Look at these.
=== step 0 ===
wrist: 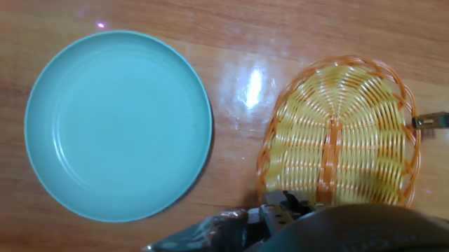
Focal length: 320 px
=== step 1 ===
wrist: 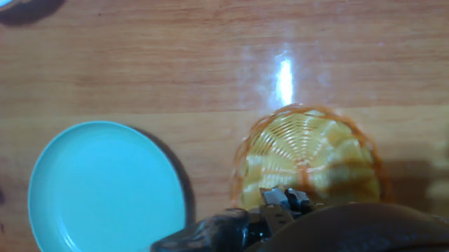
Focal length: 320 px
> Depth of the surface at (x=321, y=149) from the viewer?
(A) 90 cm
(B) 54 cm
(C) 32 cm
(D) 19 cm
C
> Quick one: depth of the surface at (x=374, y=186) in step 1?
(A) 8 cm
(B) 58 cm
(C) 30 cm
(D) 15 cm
C
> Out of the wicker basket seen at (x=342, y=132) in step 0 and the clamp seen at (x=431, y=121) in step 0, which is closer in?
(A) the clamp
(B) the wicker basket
A
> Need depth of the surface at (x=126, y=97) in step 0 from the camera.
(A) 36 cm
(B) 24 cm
A
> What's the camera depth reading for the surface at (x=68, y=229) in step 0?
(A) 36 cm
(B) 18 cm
A
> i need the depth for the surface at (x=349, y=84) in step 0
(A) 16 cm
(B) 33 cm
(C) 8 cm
B
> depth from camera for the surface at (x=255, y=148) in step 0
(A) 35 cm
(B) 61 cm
A
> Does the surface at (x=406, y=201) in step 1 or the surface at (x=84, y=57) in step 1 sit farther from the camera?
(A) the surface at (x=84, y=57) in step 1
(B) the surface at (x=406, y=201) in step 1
A
